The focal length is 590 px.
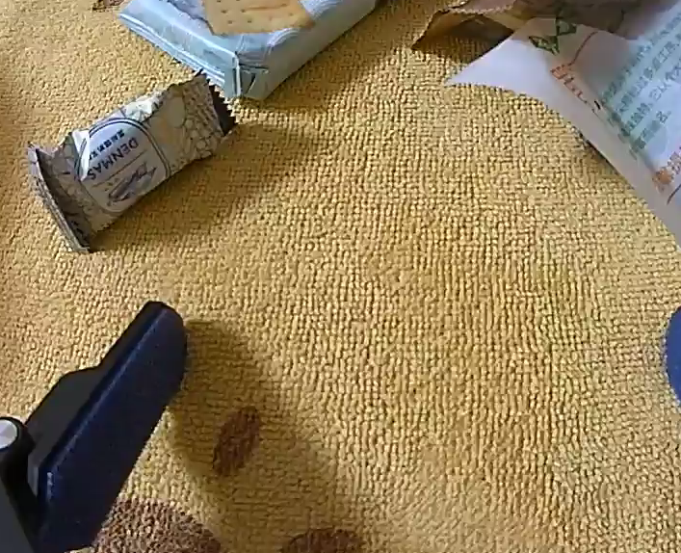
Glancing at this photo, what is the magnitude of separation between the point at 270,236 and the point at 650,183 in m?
0.079

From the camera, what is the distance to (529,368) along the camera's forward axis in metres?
0.110

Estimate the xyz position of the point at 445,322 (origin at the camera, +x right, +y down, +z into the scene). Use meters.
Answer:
(0.020, 0.009, 0.116)

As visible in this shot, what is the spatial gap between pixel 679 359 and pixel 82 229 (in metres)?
0.129

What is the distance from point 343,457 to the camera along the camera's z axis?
108 millimetres

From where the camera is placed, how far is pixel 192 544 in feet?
0.339

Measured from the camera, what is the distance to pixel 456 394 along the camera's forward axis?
110 mm

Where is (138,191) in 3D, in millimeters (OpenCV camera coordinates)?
(-46, -17, 127)

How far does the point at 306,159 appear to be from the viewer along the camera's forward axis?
0.137 m

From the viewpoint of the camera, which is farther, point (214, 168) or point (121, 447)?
point (214, 168)

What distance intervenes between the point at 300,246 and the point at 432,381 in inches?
1.57

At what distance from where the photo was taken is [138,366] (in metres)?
0.098

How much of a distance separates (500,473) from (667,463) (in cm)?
3.2

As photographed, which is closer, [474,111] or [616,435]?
[616,435]

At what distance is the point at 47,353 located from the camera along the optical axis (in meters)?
0.122

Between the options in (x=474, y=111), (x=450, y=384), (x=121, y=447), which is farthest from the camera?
(x=474, y=111)

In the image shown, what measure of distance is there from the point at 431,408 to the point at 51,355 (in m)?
0.082

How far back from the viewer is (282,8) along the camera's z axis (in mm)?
139

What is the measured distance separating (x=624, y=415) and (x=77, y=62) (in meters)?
0.172

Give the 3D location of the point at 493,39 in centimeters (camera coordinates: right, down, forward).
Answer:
(4.1, -6.3, 14.6)

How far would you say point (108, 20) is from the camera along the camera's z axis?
0.167 meters

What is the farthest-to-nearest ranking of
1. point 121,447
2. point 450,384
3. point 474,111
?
point 474,111 > point 450,384 > point 121,447

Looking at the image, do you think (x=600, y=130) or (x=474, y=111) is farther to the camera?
(x=474, y=111)
